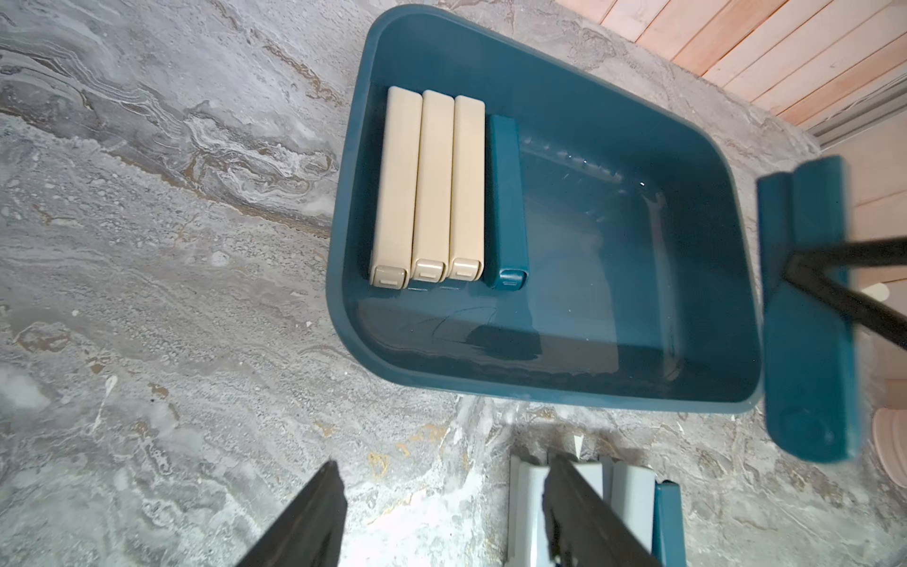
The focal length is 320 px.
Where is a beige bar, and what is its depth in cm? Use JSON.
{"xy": [392, 251], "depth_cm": 21.6}
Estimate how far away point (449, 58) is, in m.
0.240
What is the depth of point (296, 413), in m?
0.205
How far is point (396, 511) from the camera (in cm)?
21.1
